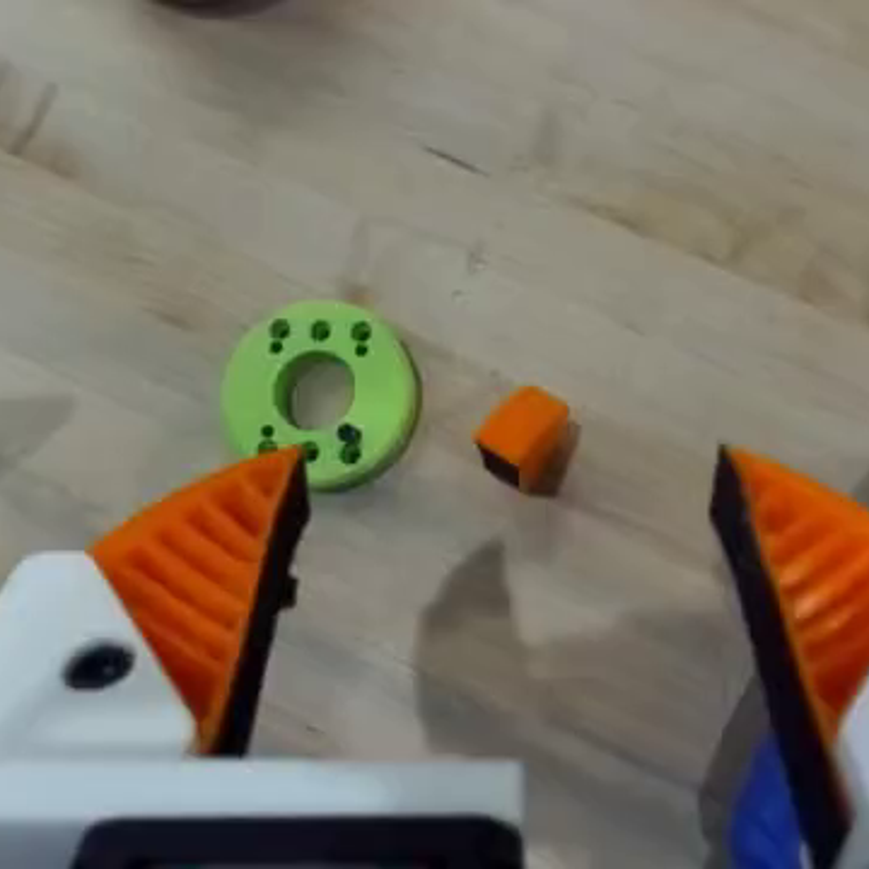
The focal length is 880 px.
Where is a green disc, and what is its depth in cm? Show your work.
Location: (315, 329)
Endpoints: (235, 348), (409, 432)
Span in pixels = √((409 − 235)² + (432 − 348)²) = 193 px
Actual span ≈ 9.2 cm
Depth = focal length × actual span ÷ span in pixels = 880 × 9.2 ÷ 193 = 41.9 cm
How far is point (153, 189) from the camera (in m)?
0.454
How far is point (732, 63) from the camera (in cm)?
45.0
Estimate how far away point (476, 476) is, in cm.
41.5
